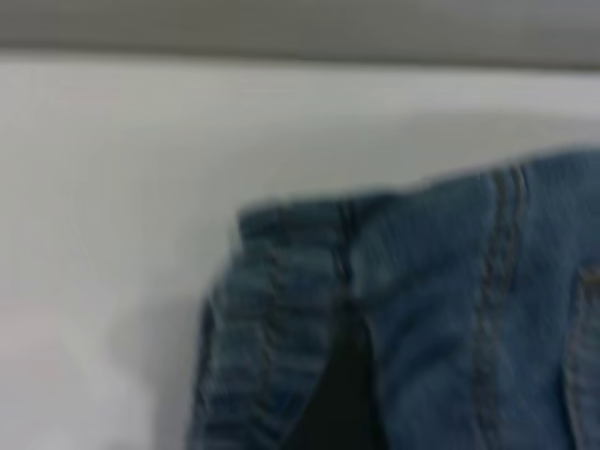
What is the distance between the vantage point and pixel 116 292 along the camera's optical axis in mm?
221

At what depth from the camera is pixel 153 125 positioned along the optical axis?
0.245 metres

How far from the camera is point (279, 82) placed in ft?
0.859

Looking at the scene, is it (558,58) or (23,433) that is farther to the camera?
(558,58)

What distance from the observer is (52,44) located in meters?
0.263

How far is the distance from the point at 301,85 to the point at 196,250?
0.300ft

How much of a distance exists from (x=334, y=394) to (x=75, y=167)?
0.587 feet

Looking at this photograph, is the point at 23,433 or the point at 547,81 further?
the point at 547,81

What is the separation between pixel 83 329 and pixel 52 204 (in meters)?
0.051

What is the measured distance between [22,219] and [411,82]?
180 mm

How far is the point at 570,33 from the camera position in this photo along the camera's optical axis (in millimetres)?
314

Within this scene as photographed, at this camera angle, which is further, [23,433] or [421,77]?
[421,77]

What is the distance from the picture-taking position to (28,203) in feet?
0.739

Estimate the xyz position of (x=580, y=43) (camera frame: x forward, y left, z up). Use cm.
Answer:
(31.4, -14.8, 10.2)

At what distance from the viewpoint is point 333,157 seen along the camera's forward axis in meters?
0.254

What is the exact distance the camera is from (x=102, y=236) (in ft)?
0.744

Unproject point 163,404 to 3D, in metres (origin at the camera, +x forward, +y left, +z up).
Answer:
(0.213, 0.053, -0.064)
